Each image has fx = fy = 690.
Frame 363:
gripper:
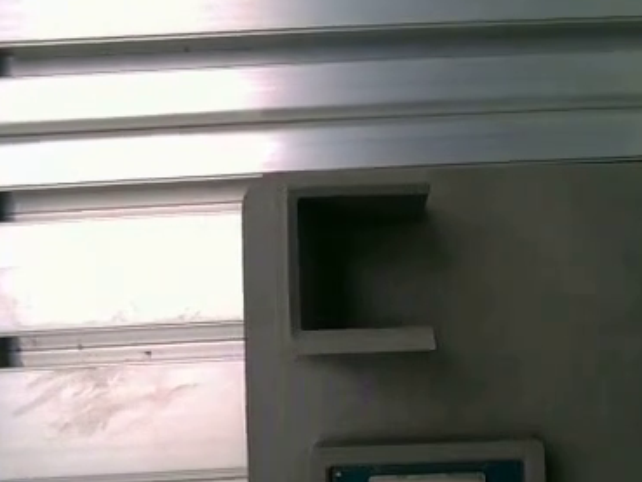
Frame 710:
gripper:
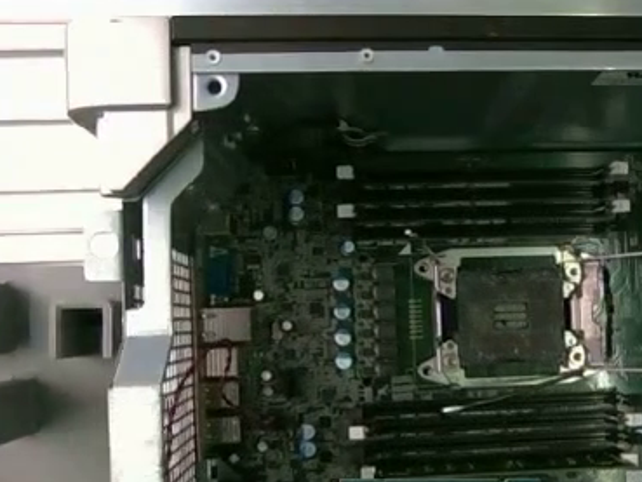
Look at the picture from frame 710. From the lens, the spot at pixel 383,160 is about 37.7 cm away.
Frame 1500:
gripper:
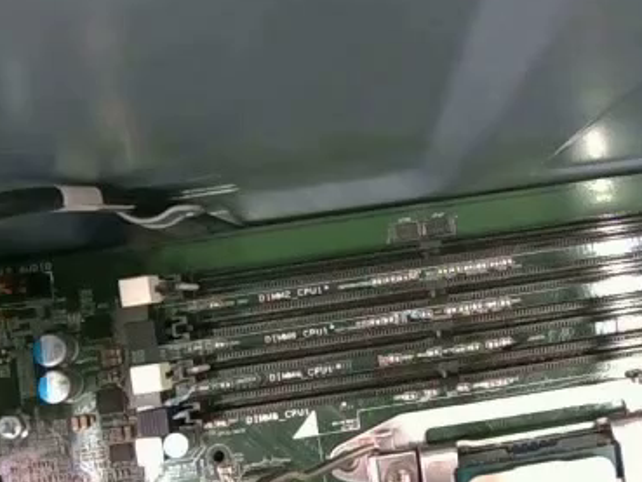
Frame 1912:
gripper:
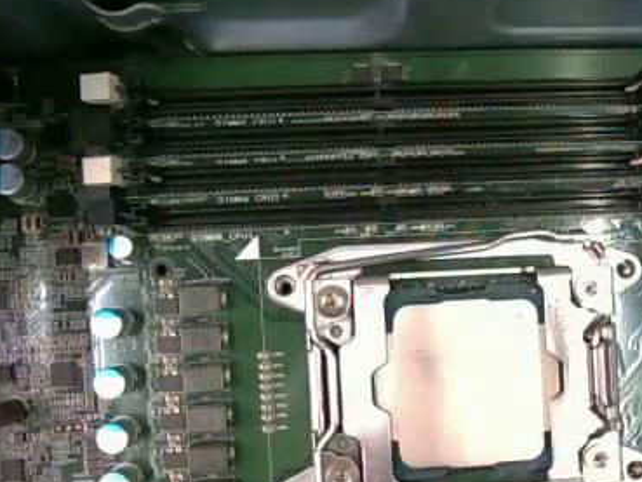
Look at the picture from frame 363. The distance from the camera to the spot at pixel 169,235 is 19.5 cm.
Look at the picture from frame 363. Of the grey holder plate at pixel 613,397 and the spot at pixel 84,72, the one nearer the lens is the grey holder plate at pixel 613,397.
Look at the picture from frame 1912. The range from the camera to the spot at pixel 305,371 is 18.4 cm.
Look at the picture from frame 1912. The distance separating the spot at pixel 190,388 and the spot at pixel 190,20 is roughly 9.3 cm.
